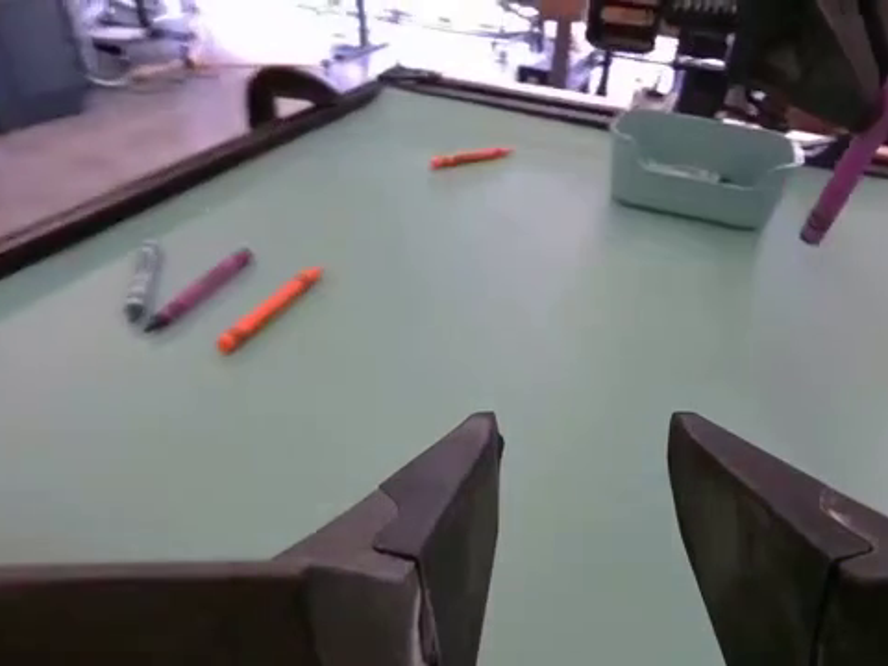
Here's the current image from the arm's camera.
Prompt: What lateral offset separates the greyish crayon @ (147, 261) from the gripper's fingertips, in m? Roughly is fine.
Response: Roughly 0.23 m left.

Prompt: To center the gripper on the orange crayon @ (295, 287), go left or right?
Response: Left, I think.

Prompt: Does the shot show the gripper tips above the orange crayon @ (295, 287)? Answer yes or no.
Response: No.

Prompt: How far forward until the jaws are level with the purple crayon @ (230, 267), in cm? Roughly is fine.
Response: 24 cm forward.

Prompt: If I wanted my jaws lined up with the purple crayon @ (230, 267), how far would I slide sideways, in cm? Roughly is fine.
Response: For the purple crayon @ (230, 267): 18 cm left.

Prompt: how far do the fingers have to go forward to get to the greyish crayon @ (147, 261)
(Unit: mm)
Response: Approx. 236 mm.

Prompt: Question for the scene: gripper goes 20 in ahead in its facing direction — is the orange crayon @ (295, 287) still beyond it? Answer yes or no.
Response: No

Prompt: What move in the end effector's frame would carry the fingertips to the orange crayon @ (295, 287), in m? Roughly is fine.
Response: You'd move 0.14 m left, 0.03 m down and 0.23 m forward.

